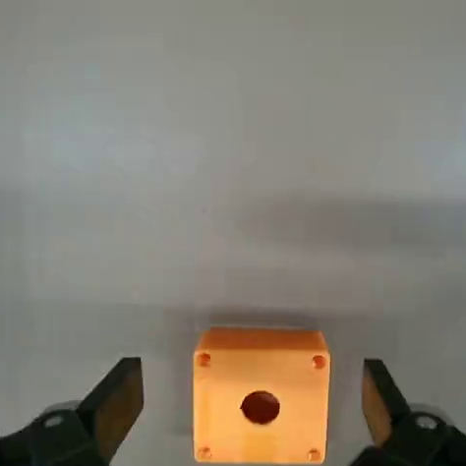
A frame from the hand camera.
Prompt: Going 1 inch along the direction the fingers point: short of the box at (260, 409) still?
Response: yes

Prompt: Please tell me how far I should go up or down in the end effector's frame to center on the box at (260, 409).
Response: down by 5.5 centimeters

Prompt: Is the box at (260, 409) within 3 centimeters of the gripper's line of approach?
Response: no

